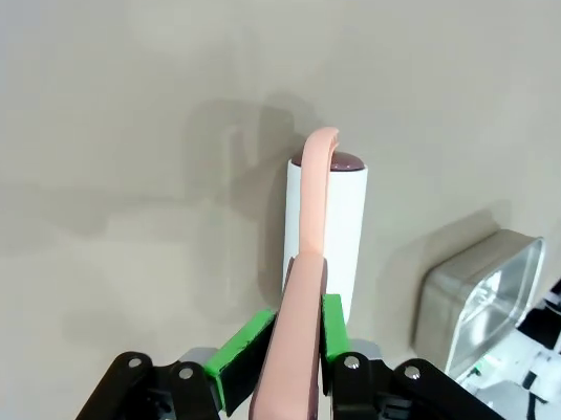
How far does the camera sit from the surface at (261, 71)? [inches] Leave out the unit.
7.7
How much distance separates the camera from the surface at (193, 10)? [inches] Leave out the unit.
6.6
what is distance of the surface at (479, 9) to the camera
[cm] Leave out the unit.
27.6
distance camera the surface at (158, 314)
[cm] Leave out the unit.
20.8
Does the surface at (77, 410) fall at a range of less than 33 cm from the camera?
yes
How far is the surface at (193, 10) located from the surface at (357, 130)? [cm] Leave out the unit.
12.9
